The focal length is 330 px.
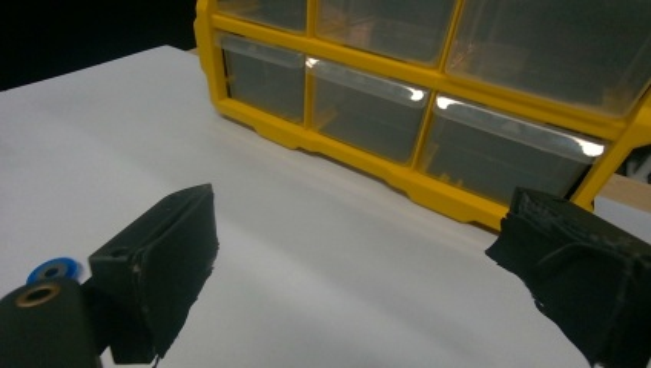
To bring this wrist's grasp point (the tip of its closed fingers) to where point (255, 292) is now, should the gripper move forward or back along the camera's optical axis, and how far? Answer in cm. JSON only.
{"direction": "forward", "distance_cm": 12.6}

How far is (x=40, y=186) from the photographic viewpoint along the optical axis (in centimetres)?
30.7

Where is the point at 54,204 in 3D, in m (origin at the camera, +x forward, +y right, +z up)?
(0.291, -0.237, -0.019)

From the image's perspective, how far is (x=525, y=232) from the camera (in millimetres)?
83

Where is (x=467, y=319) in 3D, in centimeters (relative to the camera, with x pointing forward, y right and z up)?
(23.1, 9.9, -9.5)

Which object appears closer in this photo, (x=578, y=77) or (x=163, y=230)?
(x=163, y=230)

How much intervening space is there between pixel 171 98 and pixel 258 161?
0.624 feet

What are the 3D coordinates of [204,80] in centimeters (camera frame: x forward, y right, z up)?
(49.8, -18.0, 15.5)

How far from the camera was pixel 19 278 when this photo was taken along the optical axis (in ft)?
0.773

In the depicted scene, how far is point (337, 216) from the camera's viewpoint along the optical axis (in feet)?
0.983

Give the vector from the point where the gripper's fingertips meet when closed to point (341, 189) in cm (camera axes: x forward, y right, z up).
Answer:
(21.6, 0.8, 0.1)

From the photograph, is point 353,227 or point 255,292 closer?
point 255,292

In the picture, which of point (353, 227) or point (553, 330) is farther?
point (353, 227)

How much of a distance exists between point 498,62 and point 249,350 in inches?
9.91

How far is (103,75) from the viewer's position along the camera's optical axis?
496 millimetres

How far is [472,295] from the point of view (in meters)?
0.246

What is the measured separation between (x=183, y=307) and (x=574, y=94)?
252mm

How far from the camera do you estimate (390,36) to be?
262 mm

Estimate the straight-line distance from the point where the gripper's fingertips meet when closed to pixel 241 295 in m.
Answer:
0.158

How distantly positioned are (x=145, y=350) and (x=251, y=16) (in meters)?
0.327

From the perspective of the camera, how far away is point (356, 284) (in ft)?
0.813

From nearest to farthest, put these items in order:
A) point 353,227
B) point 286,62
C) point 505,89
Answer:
point 505,89, point 353,227, point 286,62

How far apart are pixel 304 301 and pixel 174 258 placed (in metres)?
0.179

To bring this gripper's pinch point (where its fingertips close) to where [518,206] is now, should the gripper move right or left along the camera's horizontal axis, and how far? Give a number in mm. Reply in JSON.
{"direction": "right", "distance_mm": 41}

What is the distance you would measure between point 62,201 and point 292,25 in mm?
259

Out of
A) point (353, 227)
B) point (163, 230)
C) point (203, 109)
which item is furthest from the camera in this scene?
point (203, 109)

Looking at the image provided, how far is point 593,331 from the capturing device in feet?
0.214
